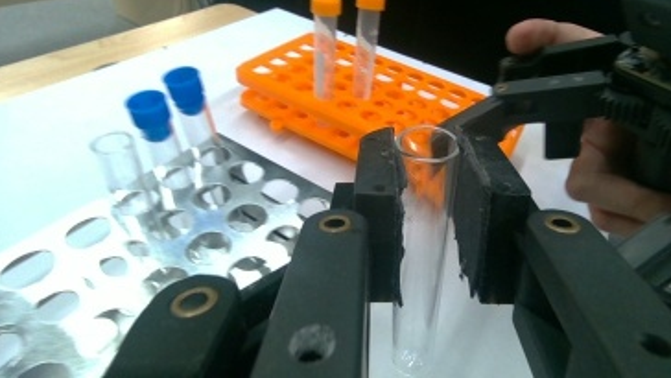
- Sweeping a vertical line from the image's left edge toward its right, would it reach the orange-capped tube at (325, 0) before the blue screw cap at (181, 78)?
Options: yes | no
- no
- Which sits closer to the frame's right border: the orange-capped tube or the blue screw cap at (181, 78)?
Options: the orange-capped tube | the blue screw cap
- the orange-capped tube
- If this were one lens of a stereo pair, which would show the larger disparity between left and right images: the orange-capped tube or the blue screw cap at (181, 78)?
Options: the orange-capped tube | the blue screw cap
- the blue screw cap
